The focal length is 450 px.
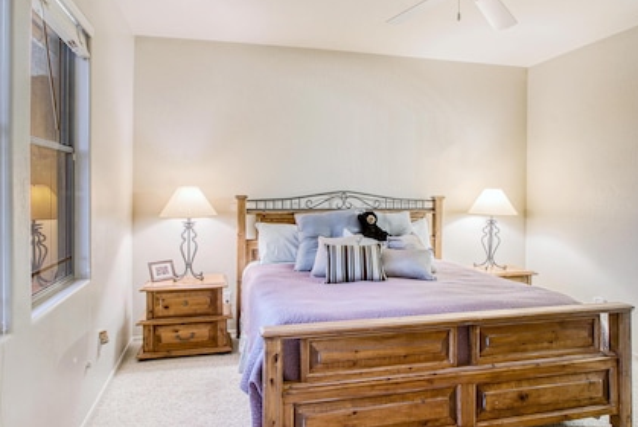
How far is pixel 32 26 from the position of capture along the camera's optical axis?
2067 mm

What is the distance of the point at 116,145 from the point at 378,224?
7.19 ft

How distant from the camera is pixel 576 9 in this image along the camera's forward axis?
133 inches

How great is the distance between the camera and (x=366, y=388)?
6.97 ft

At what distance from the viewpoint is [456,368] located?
7.37 ft

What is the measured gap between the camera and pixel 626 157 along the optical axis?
3707 millimetres

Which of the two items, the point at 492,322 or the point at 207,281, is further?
the point at 207,281

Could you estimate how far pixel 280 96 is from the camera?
14.4 feet

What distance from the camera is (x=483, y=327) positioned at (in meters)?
2.29

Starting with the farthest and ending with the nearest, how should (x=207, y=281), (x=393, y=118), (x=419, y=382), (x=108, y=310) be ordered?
(x=393, y=118)
(x=207, y=281)
(x=108, y=310)
(x=419, y=382)

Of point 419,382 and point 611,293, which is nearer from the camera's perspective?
point 419,382

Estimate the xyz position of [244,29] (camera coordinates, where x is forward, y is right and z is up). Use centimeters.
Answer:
(393, -63, 157)

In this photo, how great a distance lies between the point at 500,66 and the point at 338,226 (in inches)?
107

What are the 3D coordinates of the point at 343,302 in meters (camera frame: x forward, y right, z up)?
(2.43, 0.14, -0.48)

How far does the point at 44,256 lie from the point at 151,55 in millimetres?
2493

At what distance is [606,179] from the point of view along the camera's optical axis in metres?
3.91

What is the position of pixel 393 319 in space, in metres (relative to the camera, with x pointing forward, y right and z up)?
(2.21, 0.37, -0.52)

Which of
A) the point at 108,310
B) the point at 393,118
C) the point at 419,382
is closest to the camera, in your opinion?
the point at 419,382

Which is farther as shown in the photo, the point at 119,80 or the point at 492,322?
the point at 119,80

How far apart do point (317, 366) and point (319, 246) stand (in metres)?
1.37

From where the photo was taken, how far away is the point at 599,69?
13.1 feet

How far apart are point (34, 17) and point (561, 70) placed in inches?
175

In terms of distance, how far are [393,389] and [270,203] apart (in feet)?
8.37
